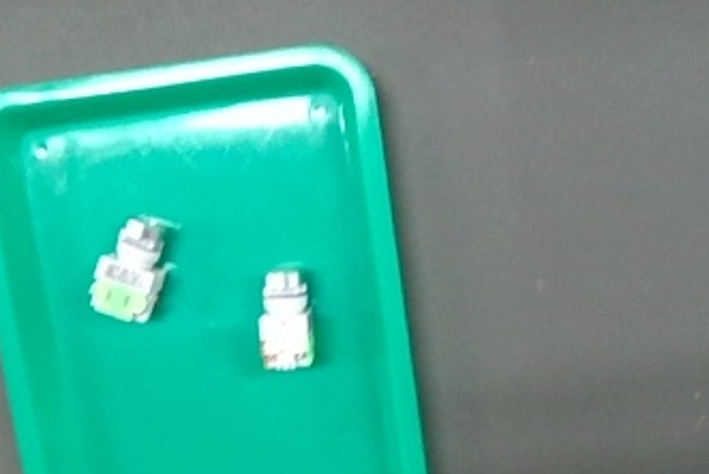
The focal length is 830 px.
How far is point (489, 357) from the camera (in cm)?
56.8
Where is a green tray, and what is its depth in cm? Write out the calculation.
Position in the image: (174, 457)
Edge pixels: (0, 347), (401, 292)
Span in pixels = √((401 - 0)² + (347 - 292)²) = 405 px
Real span ≈ 26.5 cm
Depth = focal length × real span / span in pixels = 830 × 26.5 / 405 = 54.3 cm
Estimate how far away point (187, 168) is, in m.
0.553
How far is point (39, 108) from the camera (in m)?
0.528
